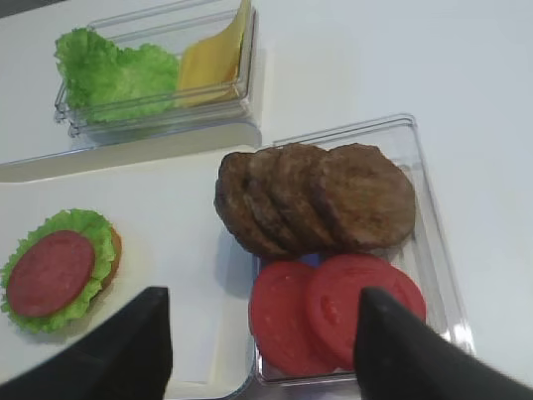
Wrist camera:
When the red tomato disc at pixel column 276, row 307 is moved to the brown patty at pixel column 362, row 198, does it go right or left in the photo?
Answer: right
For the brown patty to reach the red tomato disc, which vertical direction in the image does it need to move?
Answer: down
